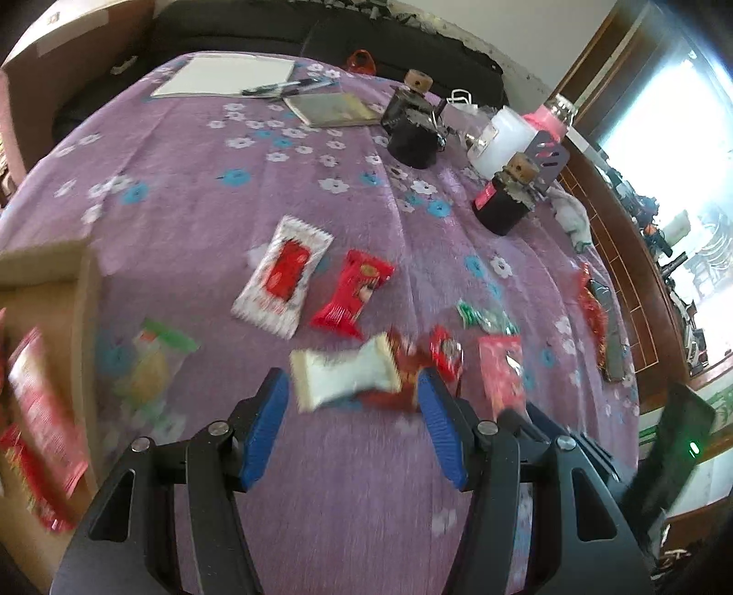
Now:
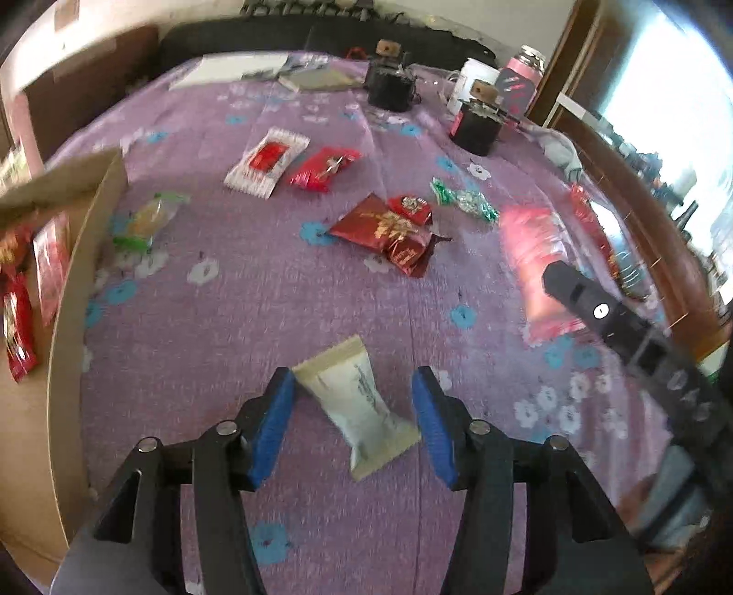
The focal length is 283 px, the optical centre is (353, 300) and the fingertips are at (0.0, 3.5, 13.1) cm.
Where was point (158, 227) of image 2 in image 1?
[165, 385]
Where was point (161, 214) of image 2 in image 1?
[165, 367]
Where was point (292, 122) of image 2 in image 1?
[307, 191]
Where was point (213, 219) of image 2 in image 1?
[228, 371]
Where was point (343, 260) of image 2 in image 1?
[377, 427]
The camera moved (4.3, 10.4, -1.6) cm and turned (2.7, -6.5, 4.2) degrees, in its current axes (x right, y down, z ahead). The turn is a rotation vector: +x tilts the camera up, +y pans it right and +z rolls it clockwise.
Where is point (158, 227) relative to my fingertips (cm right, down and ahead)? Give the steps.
Match in image 1: (165, 385)
Lens distortion: too large to triangulate
Depth by eye: about 14.6 cm
Right of the camera: about -12.5 cm
Down from the camera: about -4.7 cm
From the fingertips = (right, down, depth) - fingertips = (-12.5, -4.7, 14.6) - (0.0, 3.5, 13.1) = (-12.5, -8.2, 1.5) cm
If I closed now, would that point be between the fingertips? no
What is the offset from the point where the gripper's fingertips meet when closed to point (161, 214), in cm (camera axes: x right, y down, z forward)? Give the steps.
Match in image 1: (165, 367)
Lens distortion: too large to triangulate
Depth by eye: about 14.7 cm
Right of the camera: about -12.5 cm
Down from the camera: about -5.6 cm
From the fingertips = (right, down, depth) - fingertips = (-12.5, -5.6, 14.7) - (0.0, 3.5, 13.1) = (-12.5, -9.1, 1.6) cm
If I closed now, would that point be between the fingertips? no
